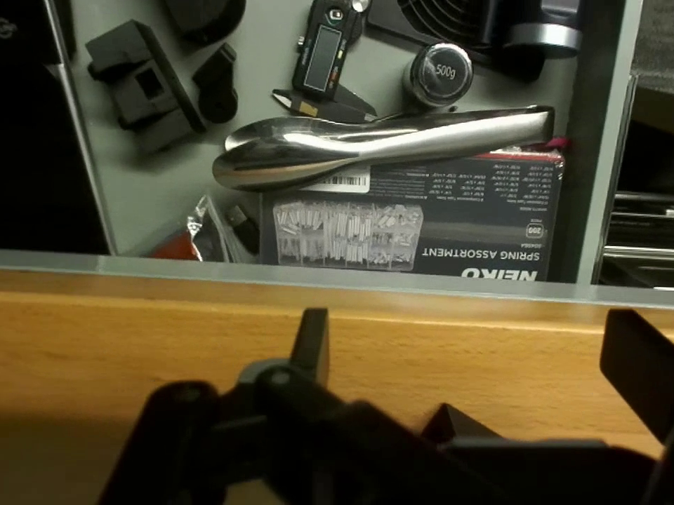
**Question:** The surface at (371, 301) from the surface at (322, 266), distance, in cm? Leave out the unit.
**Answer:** 10.5

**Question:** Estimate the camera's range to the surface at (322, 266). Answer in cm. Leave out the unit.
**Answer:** 36.6

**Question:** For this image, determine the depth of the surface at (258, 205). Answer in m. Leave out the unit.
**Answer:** 0.386

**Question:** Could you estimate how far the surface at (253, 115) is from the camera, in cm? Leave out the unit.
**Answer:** 37.0

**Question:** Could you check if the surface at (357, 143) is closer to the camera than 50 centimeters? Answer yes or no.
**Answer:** yes

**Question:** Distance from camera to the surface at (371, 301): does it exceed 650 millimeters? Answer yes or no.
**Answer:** no

